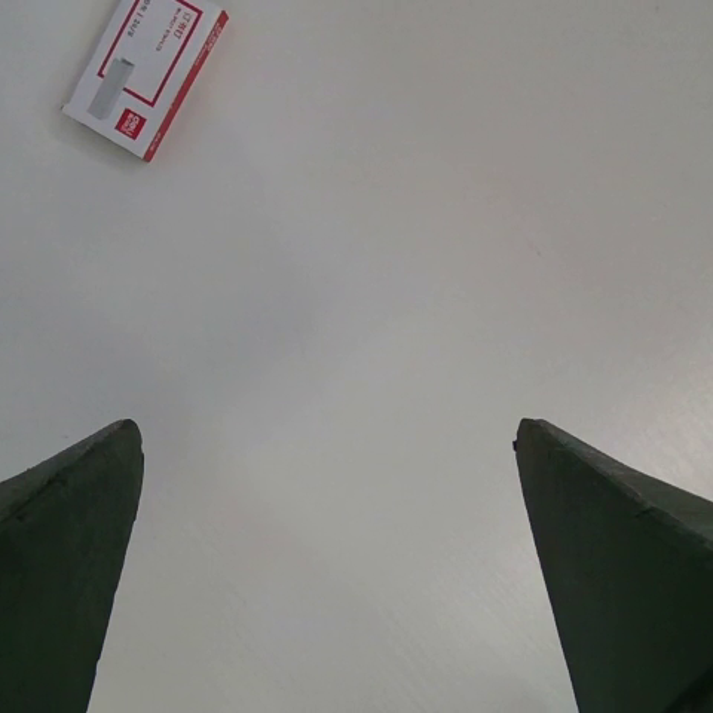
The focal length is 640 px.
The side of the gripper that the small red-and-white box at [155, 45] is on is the left.
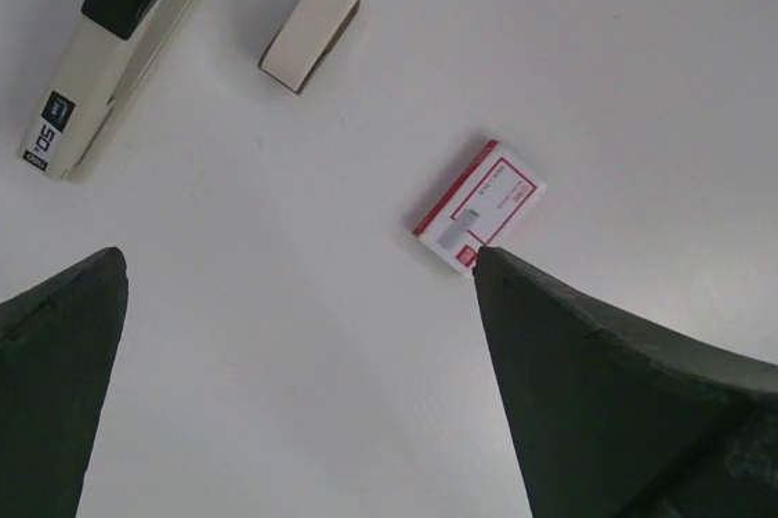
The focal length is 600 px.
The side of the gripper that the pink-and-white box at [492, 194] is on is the right.
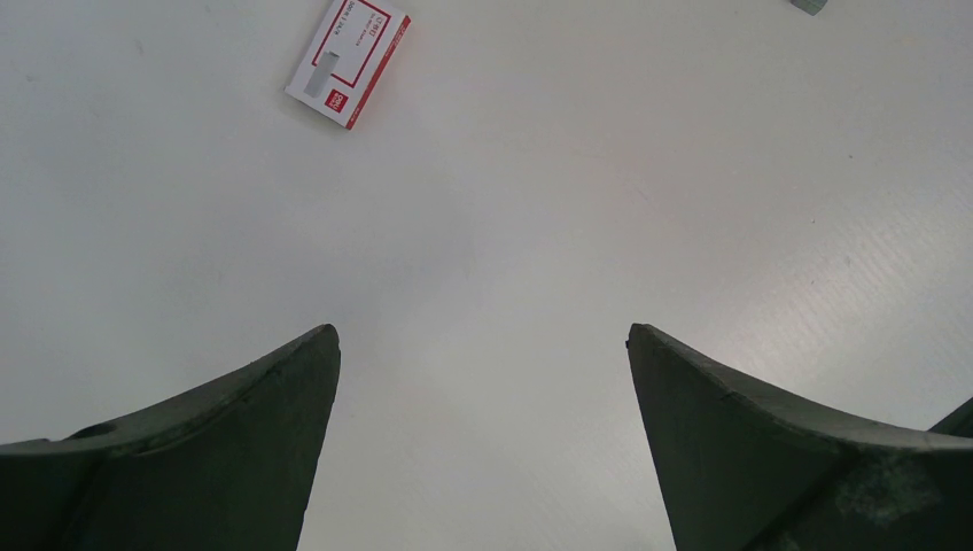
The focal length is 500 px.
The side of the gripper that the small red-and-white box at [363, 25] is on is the left.
